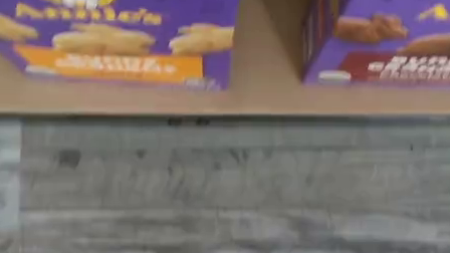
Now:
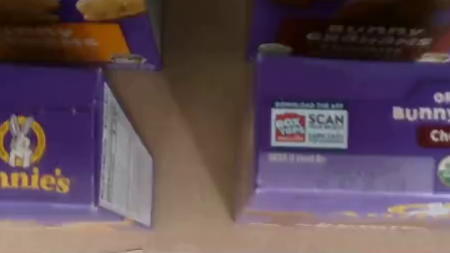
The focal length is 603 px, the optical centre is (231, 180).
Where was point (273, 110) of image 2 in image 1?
out of view
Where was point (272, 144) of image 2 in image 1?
out of view
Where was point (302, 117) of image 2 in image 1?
out of view
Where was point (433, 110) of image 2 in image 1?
out of view
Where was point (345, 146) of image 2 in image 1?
out of view
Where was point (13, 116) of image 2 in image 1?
out of view
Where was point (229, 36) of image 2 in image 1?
out of view
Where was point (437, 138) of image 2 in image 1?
out of view
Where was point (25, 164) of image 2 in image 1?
out of view
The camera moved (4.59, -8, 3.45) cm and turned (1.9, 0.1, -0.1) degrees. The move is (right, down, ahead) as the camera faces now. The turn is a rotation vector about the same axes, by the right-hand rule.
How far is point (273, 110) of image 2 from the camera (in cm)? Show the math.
In image 1: out of view, so can't triangulate
Estimated depth ~ 19.7 cm
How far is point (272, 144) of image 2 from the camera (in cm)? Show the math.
In image 1: out of view, so can't triangulate
Estimated depth ~ 19.6 cm
